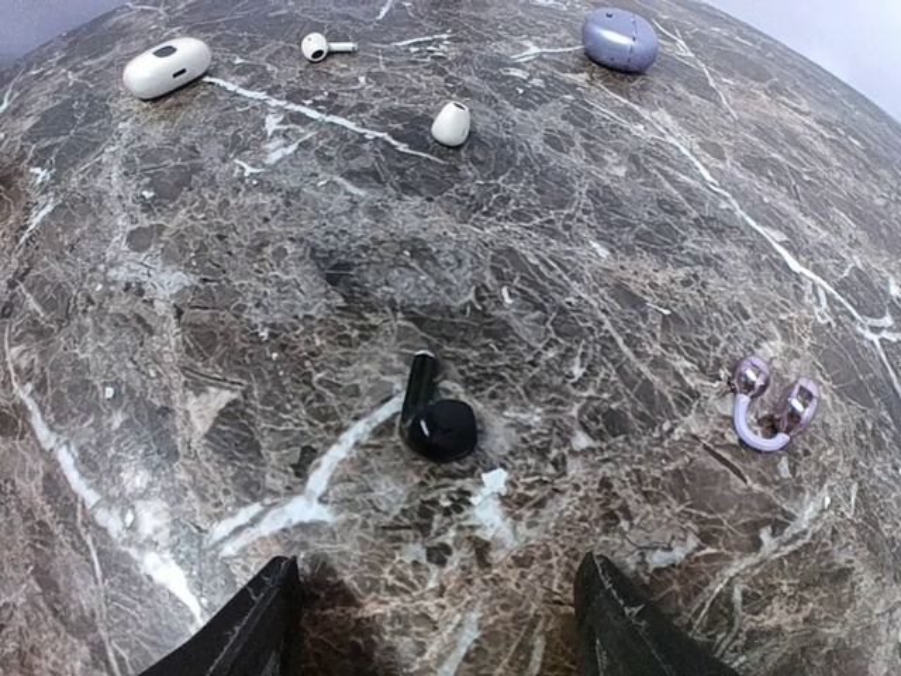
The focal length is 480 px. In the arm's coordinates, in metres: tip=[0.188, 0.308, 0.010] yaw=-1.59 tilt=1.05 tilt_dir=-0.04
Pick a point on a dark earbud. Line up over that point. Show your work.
Dark earbud: at (439, 430)
Going straight down, the gripper lands at: (438, 586)
Gap right in the picture: about 0.000 m
Gap up in the picture: about 0.035 m
Picture right, in the arm's axes = (cos(yaw), sin(yaw)) = (cos(-1.59), sin(-1.59)) = (-0.019, -1.000)
Picture up, in the arm's axes = (-sin(yaw), cos(yaw)) = (1.000, -0.019)
Move = gap right * picture right + gap up * picture up = 0.000 * (-0.019, -1.000) + 0.035 * (1.000, -0.019) = (0.035, -0.001) m
Goal = tip + move = (0.188, 0.308) + (0.035, -0.001) = (0.223, 0.307) m
Distance to move = sqrt(0.035^2 + (-0.001)^2) = 0.035 m
Lined up to begin with (within 0.02 m)? 0.035 >= 0.02, so no
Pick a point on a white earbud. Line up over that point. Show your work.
White earbud: at (317, 48)
Going straight down, the gripper lands at: (438, 586)
Gap right in the picture: about -0.068 m
Gap up in the picture: about 0.257 m
Picture right, in the arm's axes = (cos(yaw), sin(yaw)) = (cos(-1.59), sin(-1.59)) = (-0.019, -1.000)
Picture up, in the arm's axes = (-sin(yaw), cos(yaw)) = (1.000, -0.019)
Move = gap right * picture right + gap up * picture up = -0.068 * (-0.019, -1.000) + 0.257 * (1.000, -0.019) = (0.258, 0.063) m
Goal = tip + move = (0.188, 0.308) + (0.258, 0.063) = (0.446, 0.371) m
Distance to move = sqrt(0.258^2 + 0.063^2) = 0.266 m
Lined up to begin with (within 0.02 m)? 0.266 >= 0.02, so no
